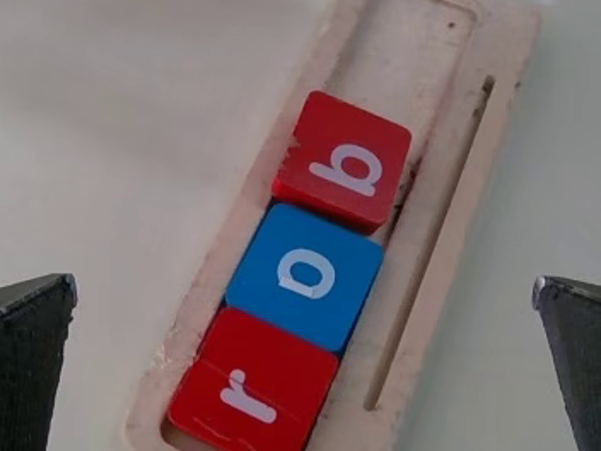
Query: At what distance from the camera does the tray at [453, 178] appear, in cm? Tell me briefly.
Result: Around 18.7 cm.
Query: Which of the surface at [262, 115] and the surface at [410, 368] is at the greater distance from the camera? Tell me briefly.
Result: the surface at [262, 115]
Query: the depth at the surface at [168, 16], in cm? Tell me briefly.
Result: 21.3 cm.
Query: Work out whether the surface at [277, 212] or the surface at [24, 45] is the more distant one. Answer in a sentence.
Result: I'd go with the surface at [24, 45].
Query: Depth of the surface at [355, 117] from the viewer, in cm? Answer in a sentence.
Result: The depth is 18.5 cm.
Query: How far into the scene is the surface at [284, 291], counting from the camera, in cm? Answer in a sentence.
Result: I'd say 16.3 cm.
